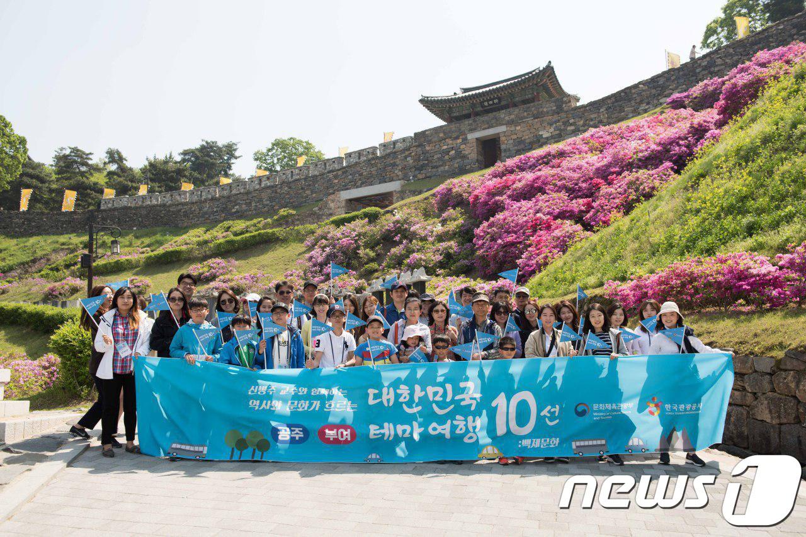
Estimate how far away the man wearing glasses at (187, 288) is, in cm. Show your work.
Edges: (187, 272), (187, 301)
Physical size ≈ 36.9 cm
Size in the image = 301 - 272 = 29 px
Focal length ≈ 540 px
Depth = focal length * physical size / size in the image = 540 * 36.9 / 29 = 687.1 cm
